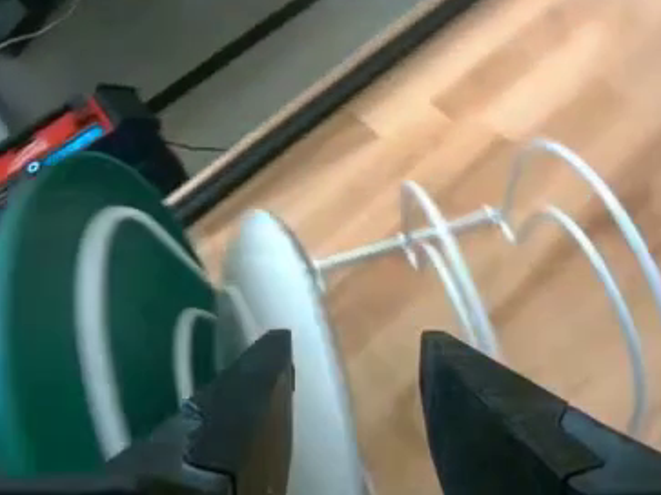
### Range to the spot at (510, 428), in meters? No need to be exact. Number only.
0.07

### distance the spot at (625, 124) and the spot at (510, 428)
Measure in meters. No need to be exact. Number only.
0.48

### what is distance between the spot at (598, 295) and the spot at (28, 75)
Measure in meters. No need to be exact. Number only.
2.01

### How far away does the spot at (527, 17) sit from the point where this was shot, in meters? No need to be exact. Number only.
0.56

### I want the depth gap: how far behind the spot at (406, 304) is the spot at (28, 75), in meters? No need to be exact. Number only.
1.48

